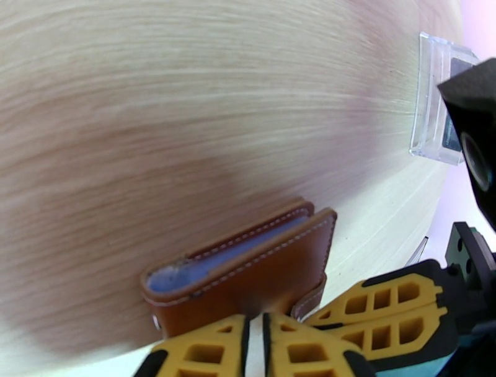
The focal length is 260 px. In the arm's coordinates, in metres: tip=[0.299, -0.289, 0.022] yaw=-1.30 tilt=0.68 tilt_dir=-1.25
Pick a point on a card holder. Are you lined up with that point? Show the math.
Card holder: pixel (266, 267)
Spot straight below the gripper: (230, 297)
Offset right in the picture ≈ 0.006 m
Offset up in the picture ≈ 0.024 m
Picture right, in the arm's axes = (cos(yaw), sin(yaw)) = (cos(-1.30), sin(-1.30)) = (0.267, -0.964)
Picture up, in the arm's axes = (-sin(yaw), cos(yaw)) = (0.964, 0.267)
Move = offset right × picture right + offset up × picture up = 0.006 × (0.267, -0.964) + 0.024 × (0.964, 0.267) = (0.025, 0.001) m
Goal = tip + move = (0.299, -0.289) + (0.025, 0.001) = (0.324, -0.288) m
Distance to move = √(0.025² + 0.001²) = 0.025 m
Lined up (within 0.02 m)? 0.025 ≥ 0.02, so no
